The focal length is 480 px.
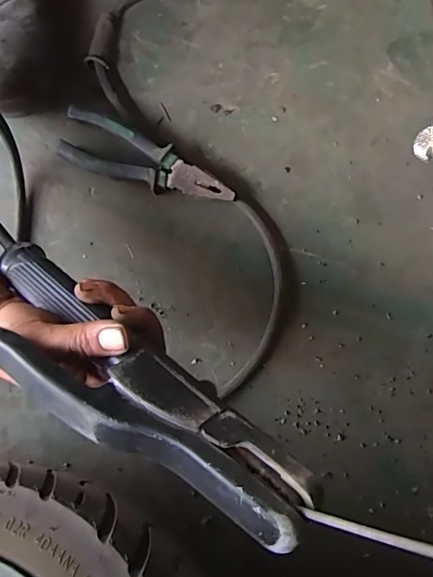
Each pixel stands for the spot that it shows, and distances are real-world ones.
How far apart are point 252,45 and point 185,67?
2.88 inches

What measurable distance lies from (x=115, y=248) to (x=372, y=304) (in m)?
0.246

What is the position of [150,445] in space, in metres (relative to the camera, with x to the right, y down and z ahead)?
(-0.035, 0.084, 0.250)

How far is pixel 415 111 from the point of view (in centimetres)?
49.4

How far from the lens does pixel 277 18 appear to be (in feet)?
1.683

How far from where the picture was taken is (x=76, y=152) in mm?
457

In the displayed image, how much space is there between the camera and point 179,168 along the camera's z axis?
1.476 feet

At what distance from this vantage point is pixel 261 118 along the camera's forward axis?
1.598 feet

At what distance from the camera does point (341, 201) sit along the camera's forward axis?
0.469 meters

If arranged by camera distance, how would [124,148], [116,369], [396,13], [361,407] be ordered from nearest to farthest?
[116,369] < [361,407] < [124,148] < [396,13]

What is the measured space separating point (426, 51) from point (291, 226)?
0.784 feet

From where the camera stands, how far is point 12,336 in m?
0.269

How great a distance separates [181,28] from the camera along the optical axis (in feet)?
1.673

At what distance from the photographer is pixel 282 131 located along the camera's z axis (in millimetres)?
486

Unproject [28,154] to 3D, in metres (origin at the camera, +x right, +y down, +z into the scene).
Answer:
(-0.184, -0.130, 0.470)

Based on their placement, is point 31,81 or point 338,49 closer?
point 31,81

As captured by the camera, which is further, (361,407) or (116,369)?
(361,407)

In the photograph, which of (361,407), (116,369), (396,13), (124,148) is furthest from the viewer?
(396,13)

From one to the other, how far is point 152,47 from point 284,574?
51.9cm

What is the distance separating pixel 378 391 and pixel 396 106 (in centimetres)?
28.8

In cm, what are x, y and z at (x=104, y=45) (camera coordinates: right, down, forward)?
(-11.3, -24.4, 49.2)

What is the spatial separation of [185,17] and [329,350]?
0.375 metres

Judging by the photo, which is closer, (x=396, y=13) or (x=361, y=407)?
(x=361, y=407)
